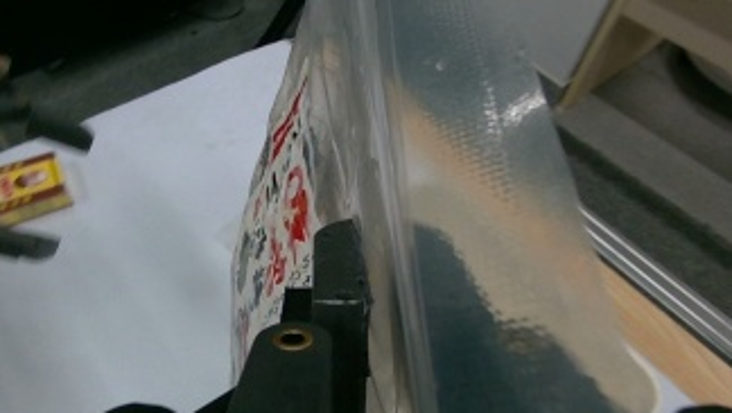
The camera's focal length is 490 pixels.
> What's the distance to point (574, 113) from the camera position? Answer in a sentence.
The camera sees point (574, 113) at a depth of 1.57 metres.
> What's the distance to point (30, 339) from the camera position? Answer in a sentence.
The camera sees point (30, 339) at a depth of 0.39 metres.
> What's the distance to point (694, 64) from the camera position? Answer in a sentence.
The camera sees point (694, 64) at a depth of 1.68 metres.
> What's the distance to point (197, 136) from the camera position? Answer in a sentence.
The camera sees point (197, 136) at a depth of 0.55 metres.
> What's the distance to point (215, 16) from the camera position? Answer in a sentence.
The camera sees point (215, 16) at a depth of 1.76 metres.
